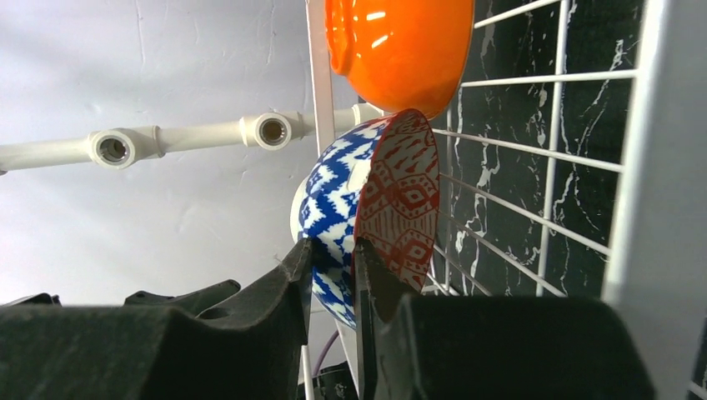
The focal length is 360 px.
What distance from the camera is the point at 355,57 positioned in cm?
19.2

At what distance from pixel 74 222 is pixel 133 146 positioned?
38.3 centimetres

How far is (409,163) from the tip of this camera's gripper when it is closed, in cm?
7.8

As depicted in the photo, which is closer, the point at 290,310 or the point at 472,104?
the point at 290,310

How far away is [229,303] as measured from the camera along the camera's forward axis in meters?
0.081

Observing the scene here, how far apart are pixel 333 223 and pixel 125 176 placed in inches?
23.38

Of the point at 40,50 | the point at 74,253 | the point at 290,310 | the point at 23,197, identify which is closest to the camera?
the point at 290,310

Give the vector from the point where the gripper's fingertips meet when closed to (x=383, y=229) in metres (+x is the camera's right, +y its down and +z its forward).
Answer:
(0.024, -0.003, 0.049)

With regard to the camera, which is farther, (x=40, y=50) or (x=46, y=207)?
(x=46, y=207)

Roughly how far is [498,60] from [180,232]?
599 mm

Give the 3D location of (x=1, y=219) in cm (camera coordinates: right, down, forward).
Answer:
(-57.0, 2.6, 57.8)

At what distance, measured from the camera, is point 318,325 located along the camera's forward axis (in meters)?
0.757

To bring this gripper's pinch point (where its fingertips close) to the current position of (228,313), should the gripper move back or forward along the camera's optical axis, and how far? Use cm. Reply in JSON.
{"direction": "back", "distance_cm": 7.7}

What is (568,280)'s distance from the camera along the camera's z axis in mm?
191

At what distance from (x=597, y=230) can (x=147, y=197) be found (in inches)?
25.49

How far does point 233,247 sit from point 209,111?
0.817 feet

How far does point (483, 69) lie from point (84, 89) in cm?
58.7

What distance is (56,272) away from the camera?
0.620 metres

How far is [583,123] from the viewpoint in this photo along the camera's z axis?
169 millimetres

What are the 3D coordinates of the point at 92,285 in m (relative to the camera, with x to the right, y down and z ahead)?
(-0.468, 0.146, 0.640)

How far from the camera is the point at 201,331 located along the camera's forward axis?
4.2cm

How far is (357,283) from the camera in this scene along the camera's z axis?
0.358 feet

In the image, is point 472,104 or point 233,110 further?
point 233,110

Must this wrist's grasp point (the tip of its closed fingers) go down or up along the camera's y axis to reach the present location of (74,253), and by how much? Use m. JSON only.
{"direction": "down", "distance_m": 0.069}

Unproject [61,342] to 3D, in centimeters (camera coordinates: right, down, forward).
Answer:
(-2.6, 1.2, 3.1)

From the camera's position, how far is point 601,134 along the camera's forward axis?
0.161m

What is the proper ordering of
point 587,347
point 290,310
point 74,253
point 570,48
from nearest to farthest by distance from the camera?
point 587,347, point 290,310, point 570,48, point 74,253
